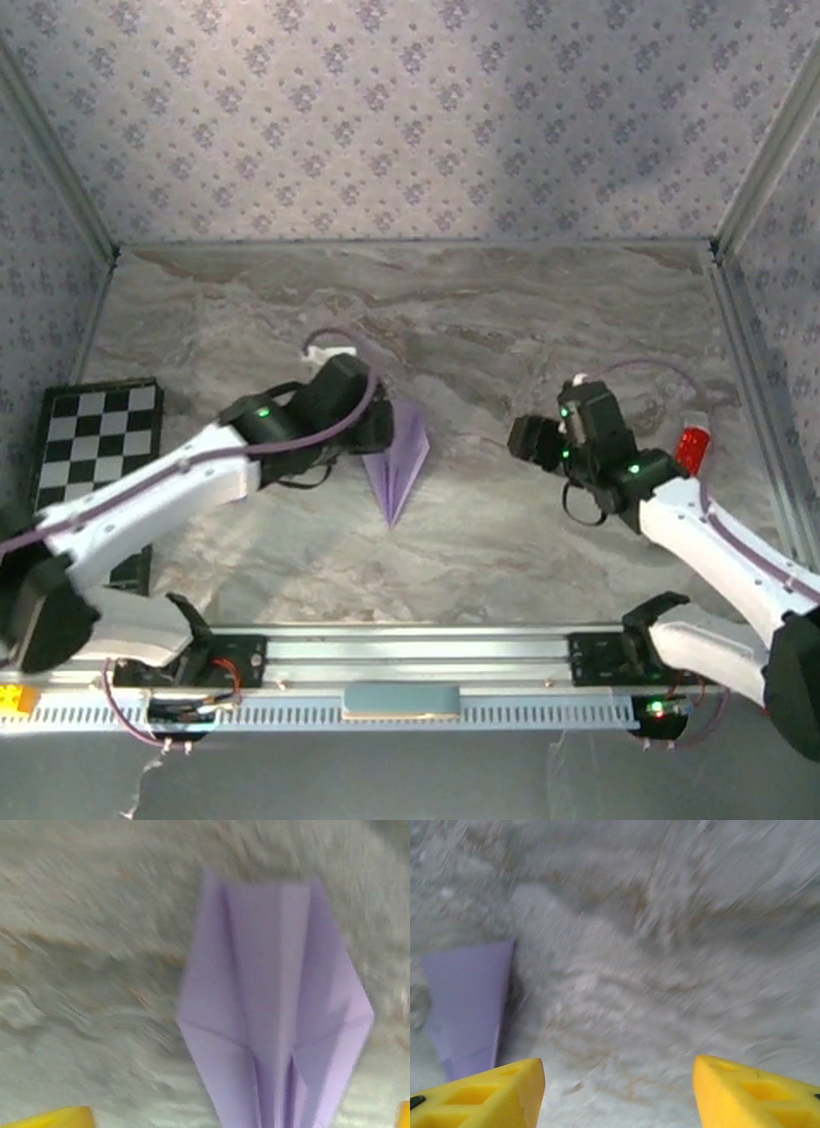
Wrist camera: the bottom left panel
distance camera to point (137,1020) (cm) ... 25.1
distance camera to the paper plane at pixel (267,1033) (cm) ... 25.2
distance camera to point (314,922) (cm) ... 26.7
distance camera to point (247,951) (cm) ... 25.9
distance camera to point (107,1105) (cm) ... 24.2
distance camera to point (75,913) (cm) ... 25.9
